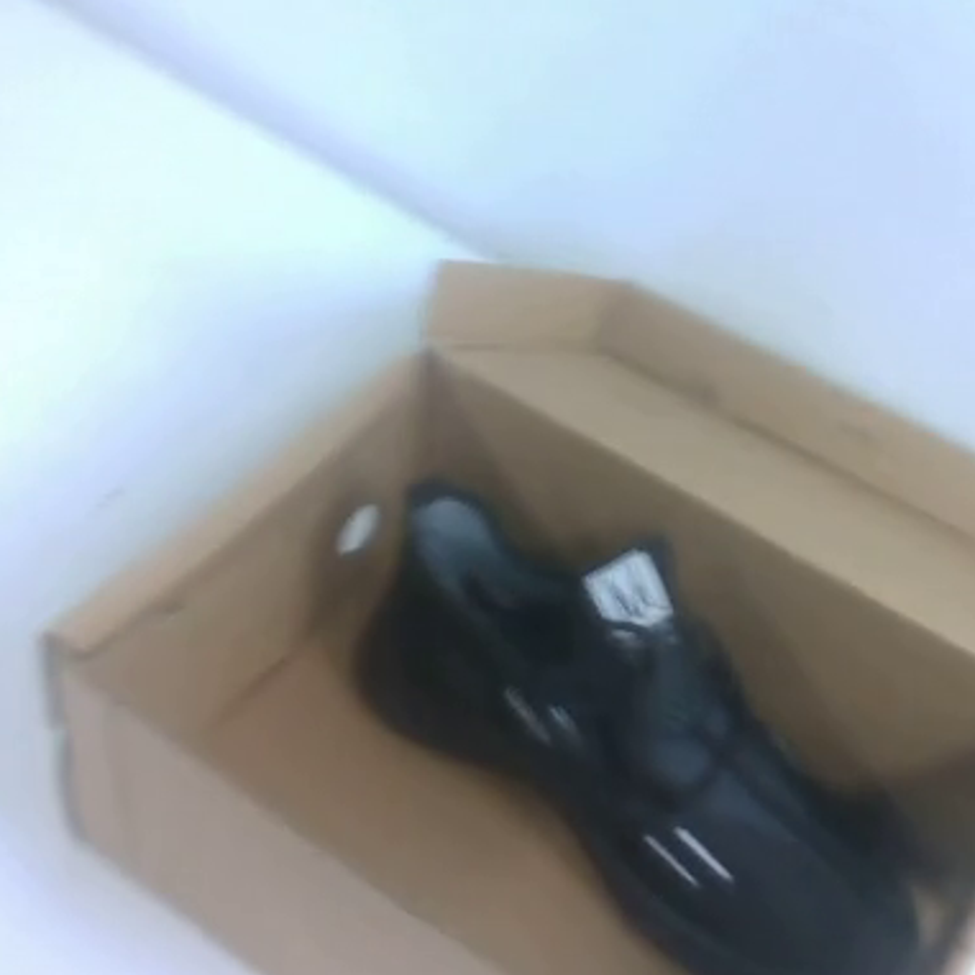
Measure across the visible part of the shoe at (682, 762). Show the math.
Actual size ≈ 24.5 cm
Edges: (407, 537), (911, 951)
Apparent size = √((911 - 407)² + (951 - 537)²) = 652 px
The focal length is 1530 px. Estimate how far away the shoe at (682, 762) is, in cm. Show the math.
Depth = focal length · actual size / apparent size = 1530 · 24.5 / 652 = 57.5 cm
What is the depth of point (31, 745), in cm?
64.5
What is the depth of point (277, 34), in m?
0.945
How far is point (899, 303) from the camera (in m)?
0.762
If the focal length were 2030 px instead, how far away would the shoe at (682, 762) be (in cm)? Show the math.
Depth = focal length · actual size / apparent size = 2030 · 24.5 / 652 = 76.3 cm
